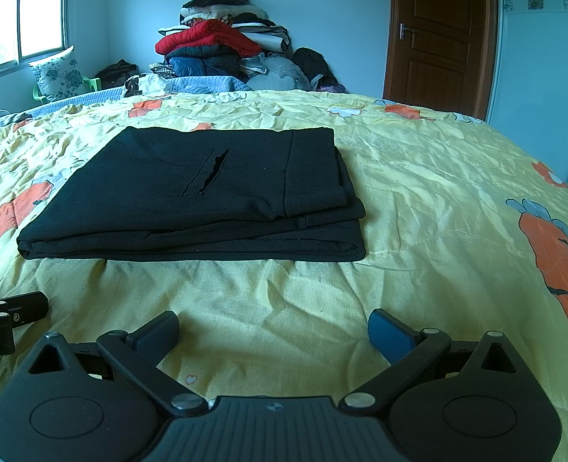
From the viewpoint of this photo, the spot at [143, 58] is 2.148 metres away.
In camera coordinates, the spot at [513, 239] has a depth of 0.195 metres.
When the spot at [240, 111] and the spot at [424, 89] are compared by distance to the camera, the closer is the spot at [240, 111].
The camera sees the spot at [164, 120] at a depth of 0.463 metres.
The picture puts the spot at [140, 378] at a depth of 0.060 metres.
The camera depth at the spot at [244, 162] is 0.242 metres.
